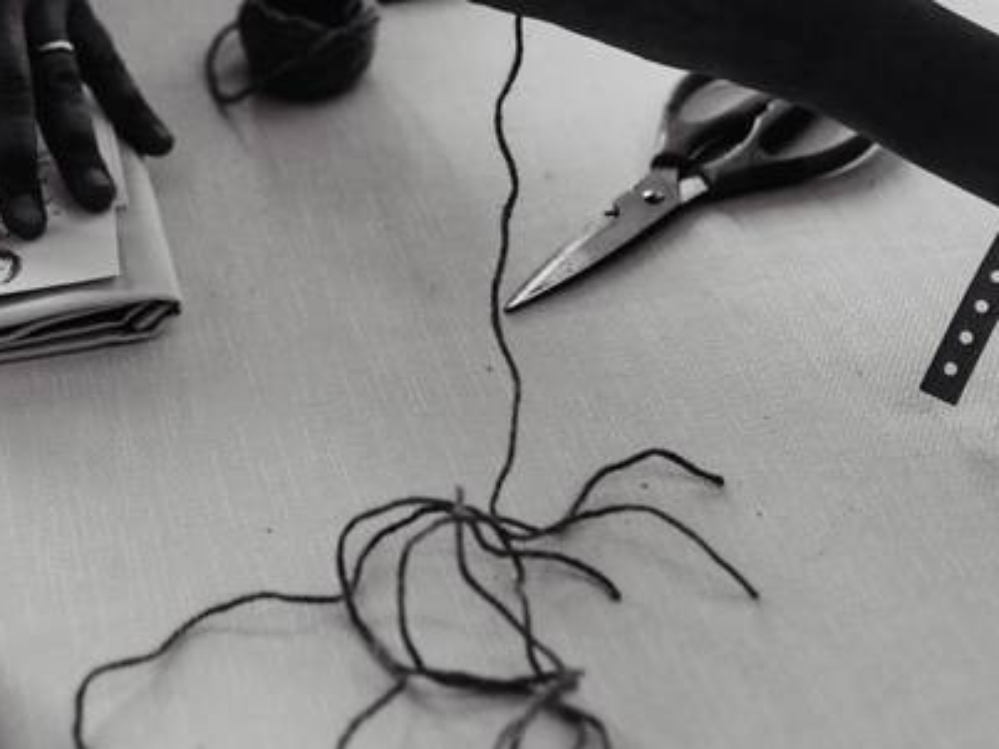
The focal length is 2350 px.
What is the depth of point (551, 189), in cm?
98.9
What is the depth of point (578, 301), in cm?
93.2
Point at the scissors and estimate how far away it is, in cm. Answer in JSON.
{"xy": [705, 167], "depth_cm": 98.0}
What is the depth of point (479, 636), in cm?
79.8
